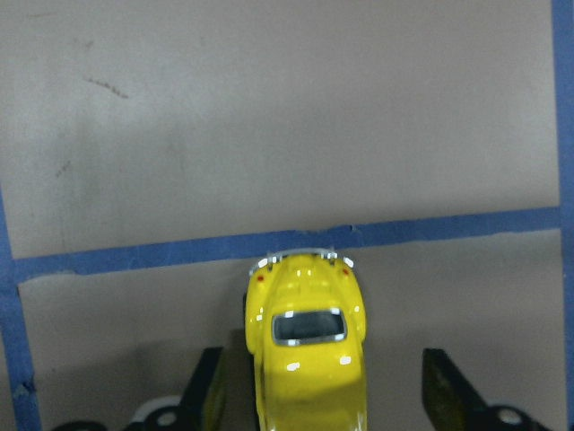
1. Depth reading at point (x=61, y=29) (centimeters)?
About 17 cm.
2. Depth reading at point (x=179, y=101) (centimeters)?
About 17 cm.
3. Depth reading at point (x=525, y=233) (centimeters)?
About 19 cm.
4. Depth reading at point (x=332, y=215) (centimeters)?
About 18 cm.
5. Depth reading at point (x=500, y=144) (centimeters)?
About 18 cm.
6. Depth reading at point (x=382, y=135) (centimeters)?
About 18 cm.
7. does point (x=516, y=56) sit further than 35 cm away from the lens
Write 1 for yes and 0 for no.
0
